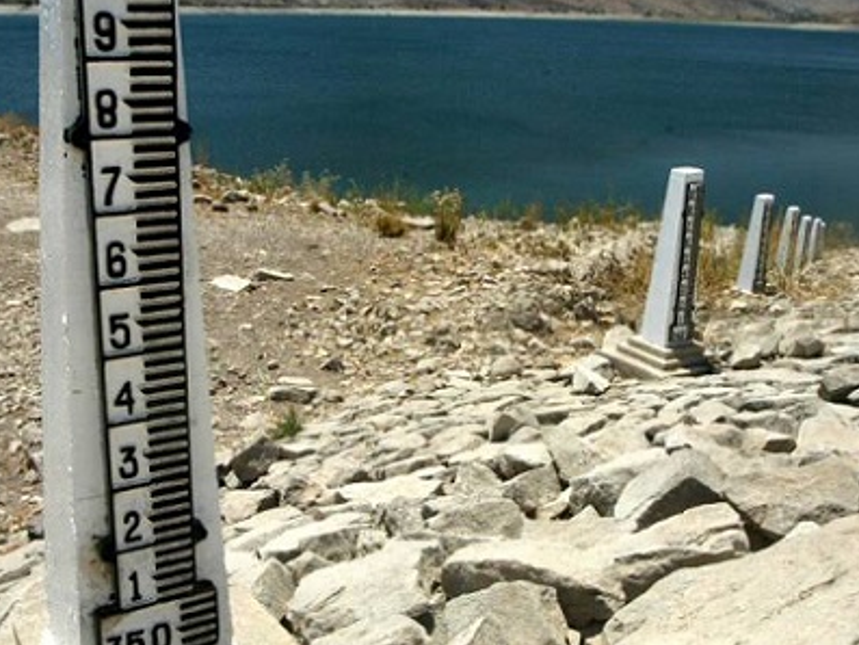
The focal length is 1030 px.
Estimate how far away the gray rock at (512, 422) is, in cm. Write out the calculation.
Edges: (487, 438), (534, 415)
Actual size ≈ 32.3 cm
Size in pixels = √((534 - 487)² + (438 - 415)²) = 52 px
Distance from the camera = focal length × actual size / size in pixels = 1030 × 32.3 / 52 = 639.8 cm
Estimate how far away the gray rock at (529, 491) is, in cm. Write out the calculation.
Edges: (514, 502), (556, 471)
Actual size ≈ 25.9 cm
Size in pixels = √((556 - 514)² + (502 - 471)²) = 52 px
Distance from the camera = focal length × actual size / size in pixels = 1030 × 25.9 / 52 = 513.0 cm
